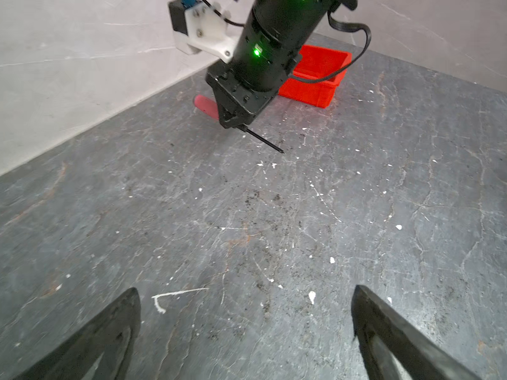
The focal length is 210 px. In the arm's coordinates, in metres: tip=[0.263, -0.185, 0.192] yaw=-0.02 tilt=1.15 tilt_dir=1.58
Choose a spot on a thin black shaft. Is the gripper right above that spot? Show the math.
Thin black shaft: at (262, 139)
Where the gripper would land: (255, 342)
Offset right in the image ≈ 0.026 m
Offset up in the image ≈ 0.301 m
Image right, in the arm's axes = (cos(yaw), sin(yaw)) = (cos(-0.02), sin(-0.02)) = (1.000, -0.020)
Image up, in the arm's axes = (-sin(yaw), cos(yaw)) = (0.020, 1.000)
Move = offset right × image right + offset up × image up = 0.026 × (1.000, -0.020) + 0.301 × (0.020, 1.000) = (0.032, 0.300) m
Target = tip + move = (0.263, -0.185) + (0.032, 0.300) = (0.295, 0.115) m
Distance to move = √(0.032² + 0.300²) = 0.302 m
Lined up (within 0.02 m)? 0.302 ≥ 0.02, so no
